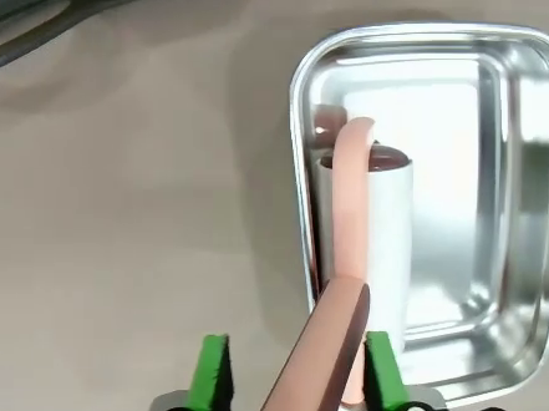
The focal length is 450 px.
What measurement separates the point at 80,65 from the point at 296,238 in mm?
146

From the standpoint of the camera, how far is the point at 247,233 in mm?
238

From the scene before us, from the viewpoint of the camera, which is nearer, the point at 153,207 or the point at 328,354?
the point at 328,354

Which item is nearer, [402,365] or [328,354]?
[328,354]

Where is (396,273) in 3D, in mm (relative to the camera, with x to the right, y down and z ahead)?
(55, 30, 196)

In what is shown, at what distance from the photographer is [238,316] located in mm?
254

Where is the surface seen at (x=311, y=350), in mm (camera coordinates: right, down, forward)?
(12, 46, 138)

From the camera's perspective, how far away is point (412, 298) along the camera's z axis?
25.1 centimetres

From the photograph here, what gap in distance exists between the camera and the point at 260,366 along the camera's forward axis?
0.870ft

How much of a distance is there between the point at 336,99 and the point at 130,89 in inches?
4.03

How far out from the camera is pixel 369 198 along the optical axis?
18.0cm

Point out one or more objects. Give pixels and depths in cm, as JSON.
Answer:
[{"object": "pink handle", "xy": [349, 203], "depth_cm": 17.2}]

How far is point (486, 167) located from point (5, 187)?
0.880 ft

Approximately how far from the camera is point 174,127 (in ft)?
0.725

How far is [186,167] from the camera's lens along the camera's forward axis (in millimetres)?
227

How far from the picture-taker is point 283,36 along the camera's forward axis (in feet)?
0.682

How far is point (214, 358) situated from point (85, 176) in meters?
0.146

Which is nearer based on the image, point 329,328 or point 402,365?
point 329,328
